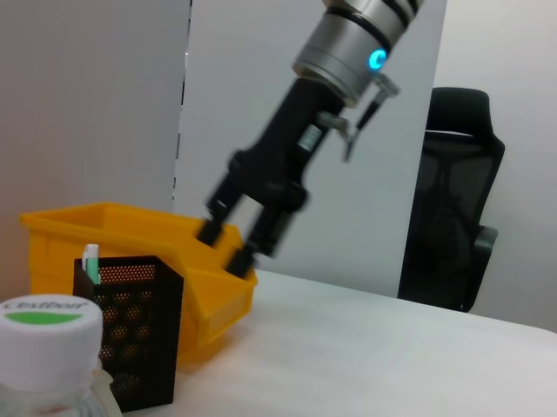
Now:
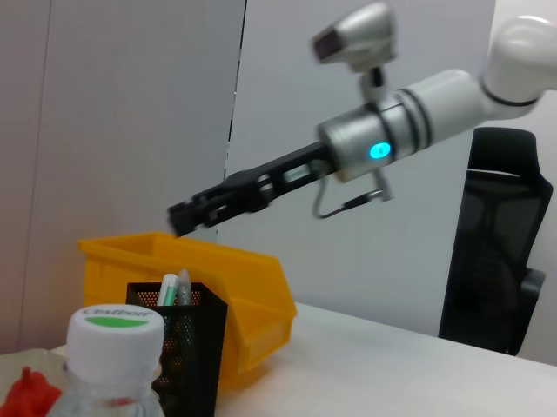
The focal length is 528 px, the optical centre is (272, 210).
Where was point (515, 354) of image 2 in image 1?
[469, 310]
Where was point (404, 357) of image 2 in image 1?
[365, 320]
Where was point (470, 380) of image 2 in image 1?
[430, 340]
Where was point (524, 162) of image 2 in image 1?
[477, 122]
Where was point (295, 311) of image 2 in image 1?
[256, 280]
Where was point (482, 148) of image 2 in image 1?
[439, 109]
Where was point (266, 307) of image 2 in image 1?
[226, 277]
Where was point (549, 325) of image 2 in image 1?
[500, 279]
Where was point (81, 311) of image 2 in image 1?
[3, 305]
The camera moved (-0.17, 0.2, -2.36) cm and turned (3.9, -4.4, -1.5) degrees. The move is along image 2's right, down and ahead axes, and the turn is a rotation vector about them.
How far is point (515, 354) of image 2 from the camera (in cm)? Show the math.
Match in image 1: (469, 310)
Lens distortion: small
Corrected for the turn = (469, 310) rotated by (-3.9, 4.4, 1.5) degrees = (517, 358)
Shift in y = 358 − 354 = 4 px, too small to triangulate
Depth by eye ≈ 184.4 cm
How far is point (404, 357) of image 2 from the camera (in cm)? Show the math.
Match in image 1: (365, 320)
Lens distortion: small
Corrected for the turn = (365, 320) rotated by (-3.9, 4.4, 1.5) degrees = (406, 363)
Shift in y = 363 − 357 = 6 px, too small to triangulate
Depth by eye ≈ 69.9 cm
